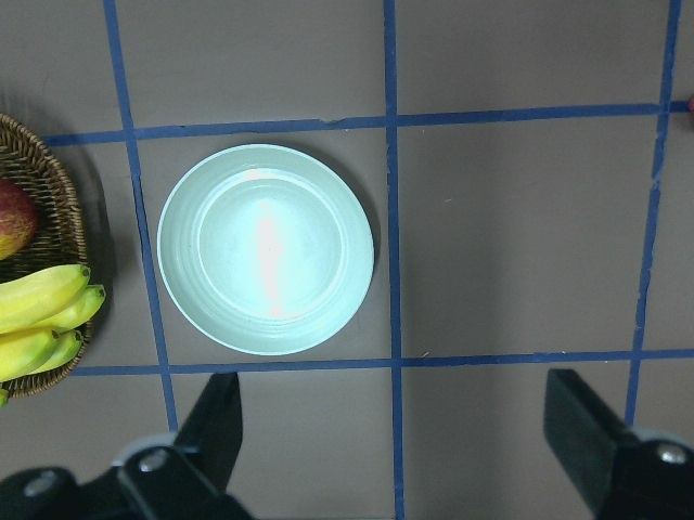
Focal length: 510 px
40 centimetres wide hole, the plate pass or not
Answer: Yes
